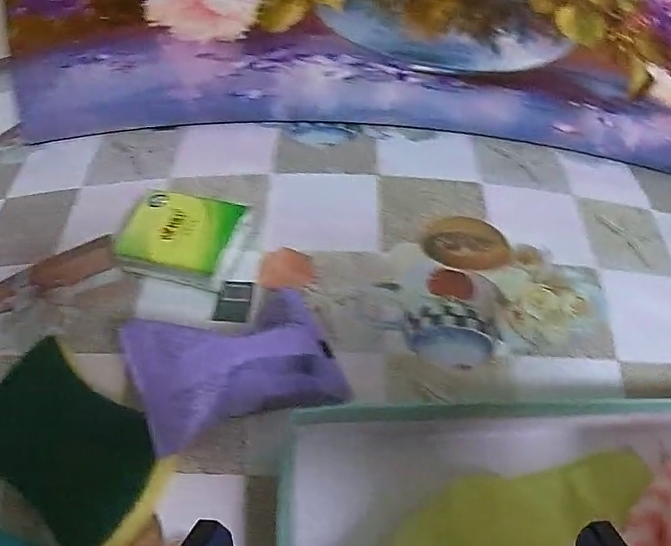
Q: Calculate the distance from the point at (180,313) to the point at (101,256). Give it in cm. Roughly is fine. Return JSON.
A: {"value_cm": 7}
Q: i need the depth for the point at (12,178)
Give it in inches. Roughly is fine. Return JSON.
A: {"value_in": 13}
